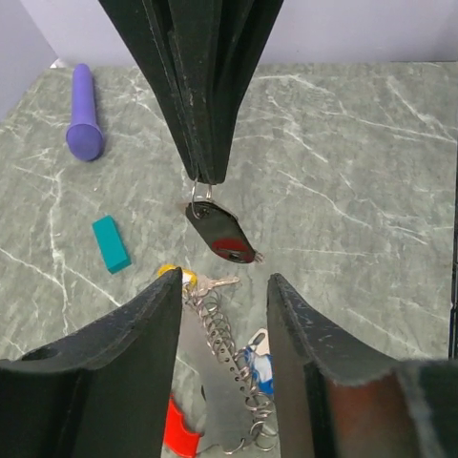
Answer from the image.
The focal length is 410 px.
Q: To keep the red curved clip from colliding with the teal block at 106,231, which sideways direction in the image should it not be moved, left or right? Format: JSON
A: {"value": "left"}
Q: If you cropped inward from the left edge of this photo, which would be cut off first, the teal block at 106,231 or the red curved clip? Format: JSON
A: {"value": "the teal block"}
